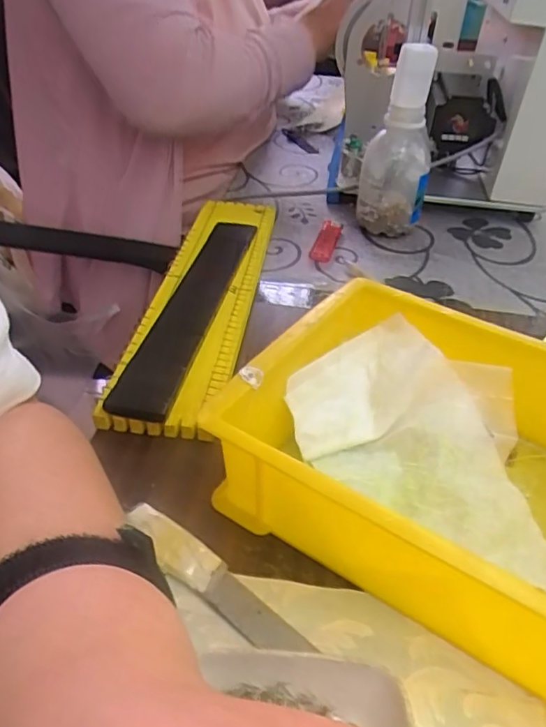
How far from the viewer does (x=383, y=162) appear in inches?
21.08

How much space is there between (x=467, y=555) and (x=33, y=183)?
2.575 feet

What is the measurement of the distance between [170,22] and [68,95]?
0.678 feet

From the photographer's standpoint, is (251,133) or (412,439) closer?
(412,439)

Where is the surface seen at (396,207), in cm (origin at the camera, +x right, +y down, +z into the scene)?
(12.8, -16.1, 56.9)

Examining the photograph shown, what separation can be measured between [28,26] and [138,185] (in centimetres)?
20.3

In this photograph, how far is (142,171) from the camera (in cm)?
69.2

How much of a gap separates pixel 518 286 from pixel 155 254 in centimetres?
40.5

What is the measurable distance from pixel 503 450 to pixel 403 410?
67 millimetres

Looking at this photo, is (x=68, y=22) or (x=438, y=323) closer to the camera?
(x=438, y=323)

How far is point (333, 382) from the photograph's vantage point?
1.171ft

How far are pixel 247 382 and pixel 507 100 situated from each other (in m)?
0.502

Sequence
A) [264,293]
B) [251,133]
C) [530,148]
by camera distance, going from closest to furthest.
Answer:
[264,293]
[530,148]
[251,133]

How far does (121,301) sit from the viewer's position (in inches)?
29.03

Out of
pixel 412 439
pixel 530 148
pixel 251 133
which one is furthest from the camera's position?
pixel 251 133

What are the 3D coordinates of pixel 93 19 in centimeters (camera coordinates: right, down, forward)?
(-18.0, -34.5, 55.2)

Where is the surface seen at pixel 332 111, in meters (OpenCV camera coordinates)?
(0.100, -0.424, 0.926)

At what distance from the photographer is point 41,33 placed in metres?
0.613

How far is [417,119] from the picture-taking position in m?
0.532

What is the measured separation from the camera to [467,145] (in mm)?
608

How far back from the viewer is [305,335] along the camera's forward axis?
0.337 metres

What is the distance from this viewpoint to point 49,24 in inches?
23.59

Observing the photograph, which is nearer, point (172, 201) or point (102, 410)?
point (102, 410)
